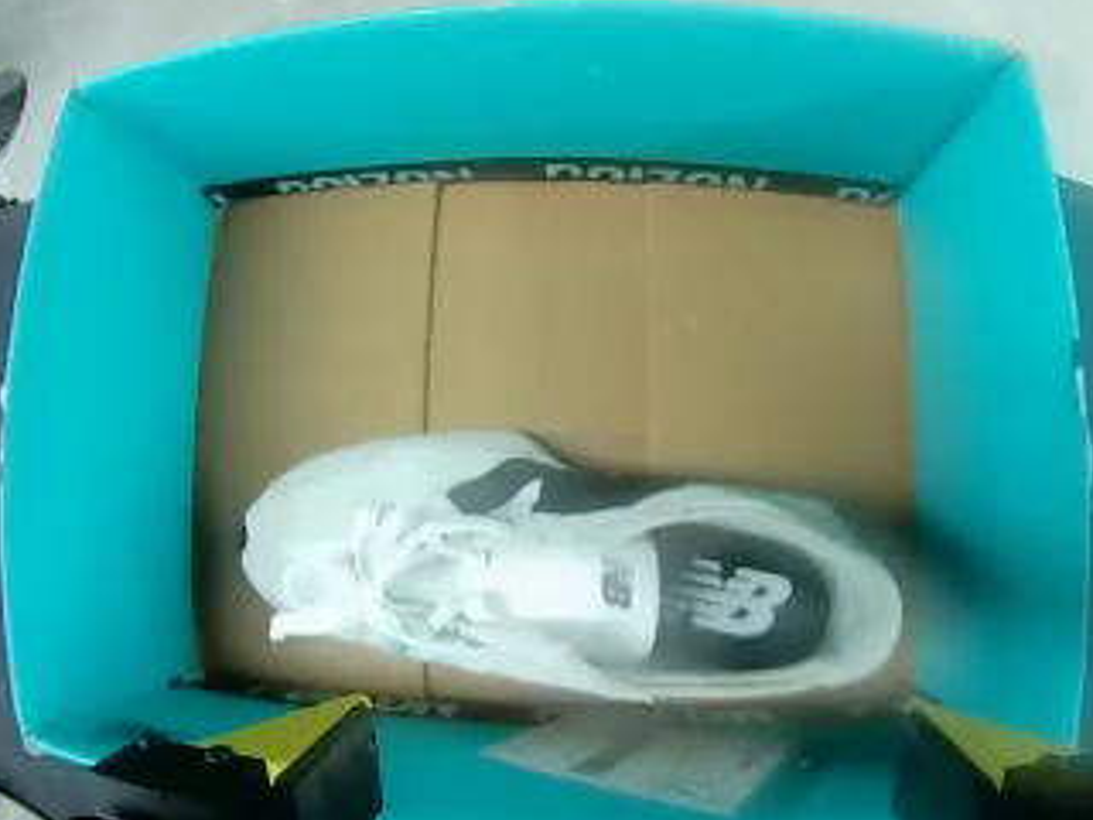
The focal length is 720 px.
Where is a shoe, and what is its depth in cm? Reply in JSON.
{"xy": [452, 548], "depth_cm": 25.9}
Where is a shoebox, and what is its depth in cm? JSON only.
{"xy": [681, 240], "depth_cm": 36.2}
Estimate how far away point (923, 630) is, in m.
0.339
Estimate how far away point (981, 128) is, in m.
0.260
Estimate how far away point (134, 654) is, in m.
0.277
